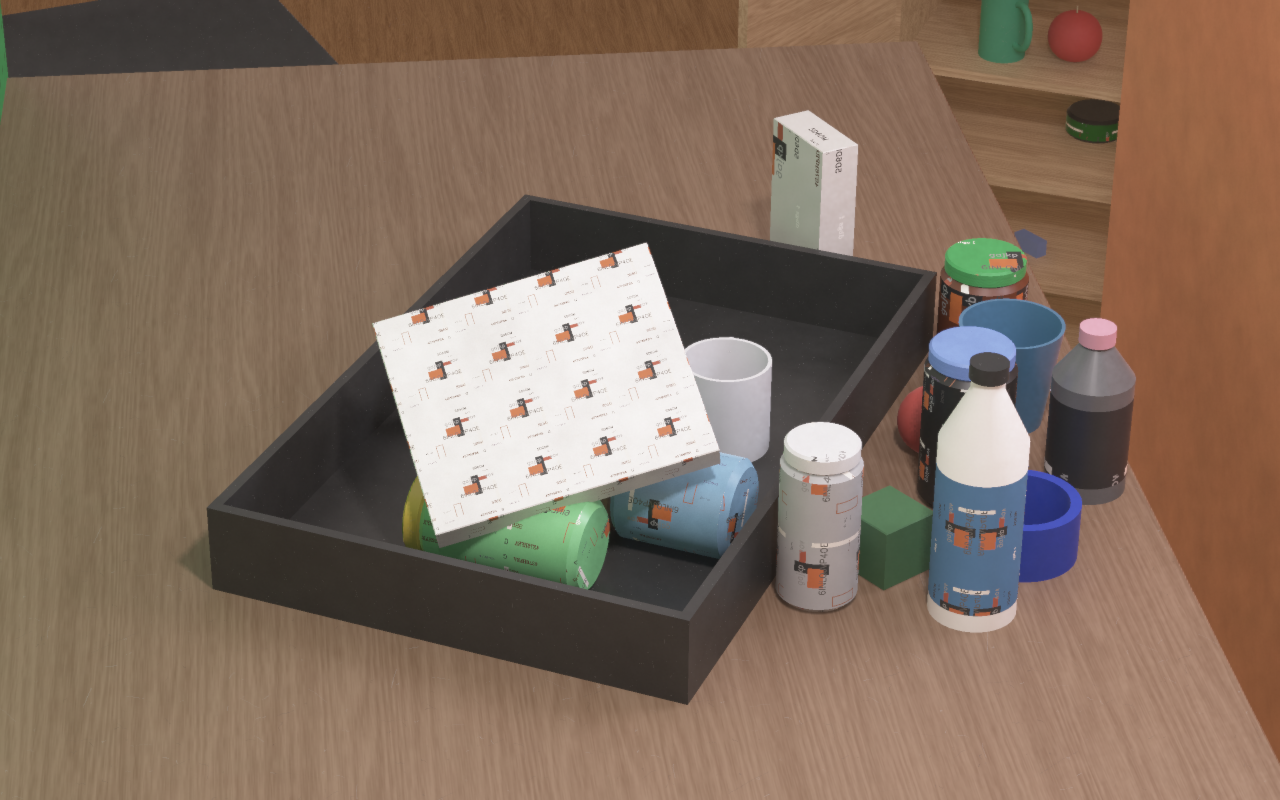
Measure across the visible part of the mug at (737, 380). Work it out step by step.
Real size ≈ 10.5 cm
Edges: (722, 338), (763, 454)
Apparent size = √((763 - 722)² + (454 - 338)²) = 123 px
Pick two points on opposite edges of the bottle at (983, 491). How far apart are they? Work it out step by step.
Real size ≈ 6.7 cm
Edges: (935, 488), (1025, 495)
Apparent size = √((1025 - 935)² + (495 - 488)²) = 90 px
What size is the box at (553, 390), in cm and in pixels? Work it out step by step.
Real size ≈ 22.6 cm
Edges: (406, 435), (684, 352)
Apparent size = √((684 - 406)² + (435 - 352)²) = 290 px
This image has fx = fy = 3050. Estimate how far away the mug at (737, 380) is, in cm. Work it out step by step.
Depth = focal length × real size / apparent size = 3050 × 10.5 / 123 = 260.4 cm
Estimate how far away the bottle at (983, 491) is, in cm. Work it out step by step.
Depth = focal length × real size / apparent size = 3050 × 6.7 / 90 = 227.1 cm
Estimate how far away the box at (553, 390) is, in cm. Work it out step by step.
Depth = focal length × real size / apparent size = 3050 × 22.6 / 290 = 237.7 cm
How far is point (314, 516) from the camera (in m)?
2.480
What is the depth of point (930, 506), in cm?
250.7
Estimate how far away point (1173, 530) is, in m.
3.307
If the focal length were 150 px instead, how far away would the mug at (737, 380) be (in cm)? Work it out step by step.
Depth = focal length × real size / apparent size = 150 × 10.5 / 123 = 12.8 cm
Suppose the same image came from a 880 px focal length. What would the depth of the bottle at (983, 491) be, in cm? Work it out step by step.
Depth = focal length × real size / apparent size = 880 × 6.7 / 90 = 65.5 cm
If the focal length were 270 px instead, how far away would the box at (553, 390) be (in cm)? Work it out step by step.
Depth = focal length × real size / apparent size = 270 × 22.6 / 290 = 21.0 cm
